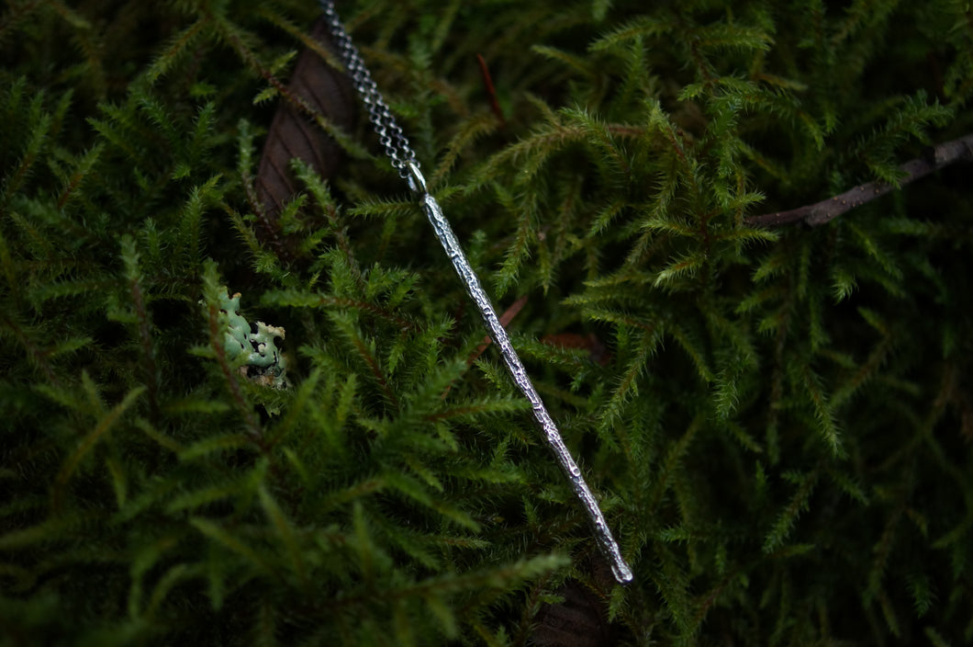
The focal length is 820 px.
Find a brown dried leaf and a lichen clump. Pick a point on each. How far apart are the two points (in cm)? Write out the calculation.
Brown dried leaf: pixel (303, 135), depth ≈ 8.6 cm
Lichen clump: pixel (252, 345), depth ≈ 7.5 cm
Offset across the image ≈ 2.2 cm
Depth offset = 8.6 − 7.5 = 1.1 cm
Total distance = √(offset across the image² + depth offset²) = √(2.2² + 1.1²) = 2.5 cm
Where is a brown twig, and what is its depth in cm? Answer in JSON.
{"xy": [491, 91], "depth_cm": 9.1}
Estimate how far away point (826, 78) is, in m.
0.09
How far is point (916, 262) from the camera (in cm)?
8.7
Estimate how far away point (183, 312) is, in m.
0.08
